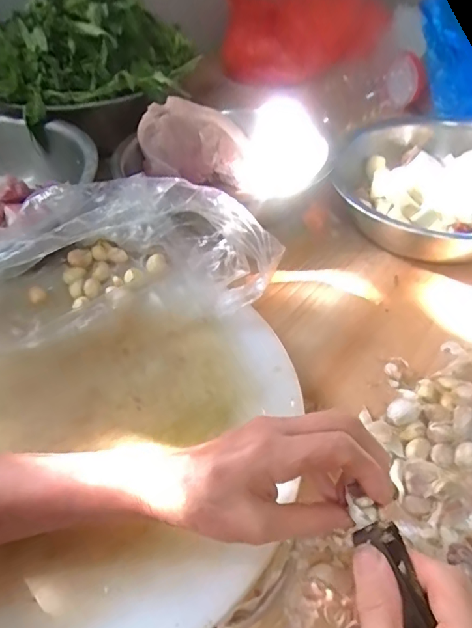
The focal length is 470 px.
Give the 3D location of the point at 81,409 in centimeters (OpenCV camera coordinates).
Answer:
(-14.0, 8.7, 41.5)

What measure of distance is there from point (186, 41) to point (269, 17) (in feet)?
0.758

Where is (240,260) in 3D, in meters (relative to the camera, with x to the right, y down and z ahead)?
(0.005, -0.057, 0.510)

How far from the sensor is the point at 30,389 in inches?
16.99

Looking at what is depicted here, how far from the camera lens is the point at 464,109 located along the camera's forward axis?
26.55 inches

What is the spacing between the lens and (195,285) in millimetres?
493

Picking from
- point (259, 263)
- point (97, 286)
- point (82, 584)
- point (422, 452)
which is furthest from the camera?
point (97, 286)

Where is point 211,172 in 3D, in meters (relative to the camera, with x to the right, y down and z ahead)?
(-0.036, -0.206, 0.700)

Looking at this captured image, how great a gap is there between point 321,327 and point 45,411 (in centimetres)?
29.1

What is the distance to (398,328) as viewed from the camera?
509 mm

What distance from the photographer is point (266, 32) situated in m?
0.912

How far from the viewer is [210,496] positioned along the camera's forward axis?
10.57 inches

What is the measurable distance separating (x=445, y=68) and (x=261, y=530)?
0.651 metres

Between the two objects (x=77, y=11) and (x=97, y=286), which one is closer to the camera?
(x=97, y=286)

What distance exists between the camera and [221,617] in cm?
31.0

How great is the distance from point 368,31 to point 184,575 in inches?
41.05

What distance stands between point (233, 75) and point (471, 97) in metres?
0.473

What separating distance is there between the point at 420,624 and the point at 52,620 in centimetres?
23.6

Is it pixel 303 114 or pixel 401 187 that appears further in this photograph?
pixel 303 114

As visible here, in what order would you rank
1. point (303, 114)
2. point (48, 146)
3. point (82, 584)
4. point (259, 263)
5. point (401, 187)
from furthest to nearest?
point (303, 114) → point (48, 146) → point (401, 187) → point (259, 263) → point (82, 584)

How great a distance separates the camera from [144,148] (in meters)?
0.658

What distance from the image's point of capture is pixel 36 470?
0.299 m

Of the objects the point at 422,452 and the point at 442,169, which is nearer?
the point at 422,452
